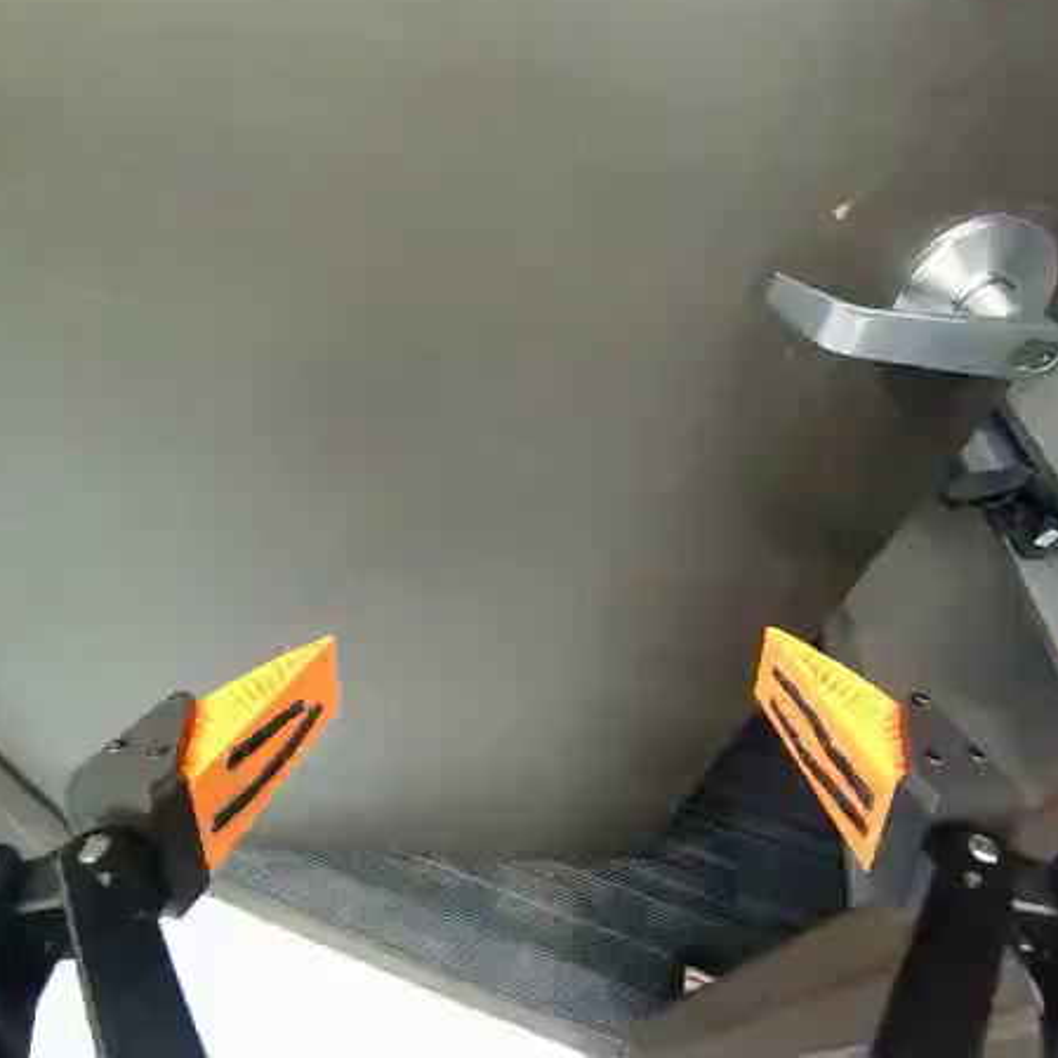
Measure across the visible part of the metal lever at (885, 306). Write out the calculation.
Physical size ~ 14.9 cm
Endpoints: (780, 316), (1054, 291)
Size in the image = sqrt((1054 - 780)**2 + (316 - 291)**2) = 275 px
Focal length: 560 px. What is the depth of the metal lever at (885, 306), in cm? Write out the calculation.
Depth = focal length * physical size / size in the image = 560 * 14.9 / 275 = 30.3 cm
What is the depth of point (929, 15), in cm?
21.7
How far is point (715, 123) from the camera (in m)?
0.24
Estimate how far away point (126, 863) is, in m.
0.10
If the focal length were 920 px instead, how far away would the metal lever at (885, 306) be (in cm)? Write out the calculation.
Depth = focal length * physical size / size in the image = 920 * 14.9 / 275 = 49.8 cm
